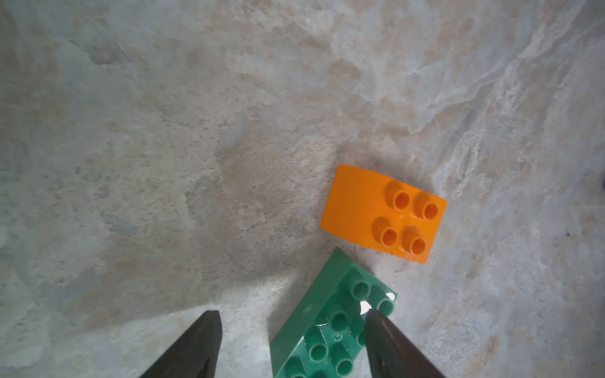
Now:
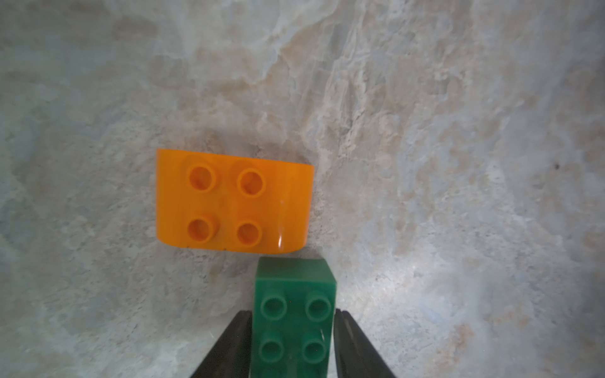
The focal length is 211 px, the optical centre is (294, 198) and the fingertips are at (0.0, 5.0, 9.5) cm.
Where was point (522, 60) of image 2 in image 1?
[564, 162]
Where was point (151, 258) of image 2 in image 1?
[302, 249]
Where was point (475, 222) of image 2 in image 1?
[517, 262]
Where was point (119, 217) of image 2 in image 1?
[289, 210]
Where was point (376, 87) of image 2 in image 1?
[483, 156]
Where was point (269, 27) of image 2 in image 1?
[432, 97]
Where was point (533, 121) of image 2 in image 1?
[562, 202]
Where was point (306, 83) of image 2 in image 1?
[444, 142]
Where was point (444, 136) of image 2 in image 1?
[513, 199]
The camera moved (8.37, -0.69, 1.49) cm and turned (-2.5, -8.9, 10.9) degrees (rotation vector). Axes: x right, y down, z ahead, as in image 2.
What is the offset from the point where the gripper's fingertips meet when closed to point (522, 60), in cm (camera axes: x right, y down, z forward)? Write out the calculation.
Match in image 1: (564, 162)
Lens distortion: small
Corrected for the turn = (564, 162) rotated by (2.5, 8.9, -10.9) degrees = (661, 73)
Parallax in x = 661 - 522 = 139 px
Pixels from centre = 661 - 294 = 367 px
Depth = (focal length · move right - pixels from centre · move ahead) / parallax = (211 · 8.37 - 367 · 1.49) / 139 = (1766.07 - 546.83) / 139 = 1219.24 / 139 = 8.8 cm
Right of the camera ≈ 9.5 cm
Down from the camera ≈ -5.4 cm
Offset = (right, down, depth) - fingertips = (9.5, -5.4, 8.8) - (0.0, 5.0, 9.5) = (9.5, -10.4, -0.7) cm
Between the fingers? no
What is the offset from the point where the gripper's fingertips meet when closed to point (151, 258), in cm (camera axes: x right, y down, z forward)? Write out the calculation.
Match in image 1: (302, 249)
Lens distortion: small
Corrected for the turn = (302, 249) rotated by (2.5, 8.9, -10.9) degrees = (344, 235)
Parallax in x = 344 - 151 = 193 px
Pixels from centre = 344 - 294 = 50 px
Depth = (focal length · move right - pixels from centre · move ahead) / parallax = (211 · 8.37 - 50 · 1.49) / 193 = (1766.07 - 74.5) / 193 = 1691.57 / 193 = 8.8 cm
Right of the camera ≈ -6.0 cm
Down from the camera ≈ 2.3 cm
Offset = (right, down, depth) - fingertips = (-6.0, 2.3, 8.8) - (0.0, 5.0, 9.5) = (-6.0, -2.7, -0.7) cm
Between the fingers? no
